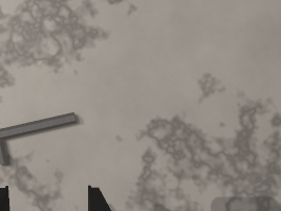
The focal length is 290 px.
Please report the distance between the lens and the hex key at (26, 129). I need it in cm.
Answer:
Approximately 20.7 centimeters.
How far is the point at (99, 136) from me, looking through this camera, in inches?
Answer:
Close to 8.9 inches.
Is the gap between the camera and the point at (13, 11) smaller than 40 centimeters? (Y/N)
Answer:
Y
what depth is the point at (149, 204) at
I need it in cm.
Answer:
Around 23.4 centimeters.
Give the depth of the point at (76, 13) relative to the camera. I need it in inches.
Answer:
It's 8.7 inches away.
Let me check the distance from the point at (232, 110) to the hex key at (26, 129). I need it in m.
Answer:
Around 0.159 meters, point to point.
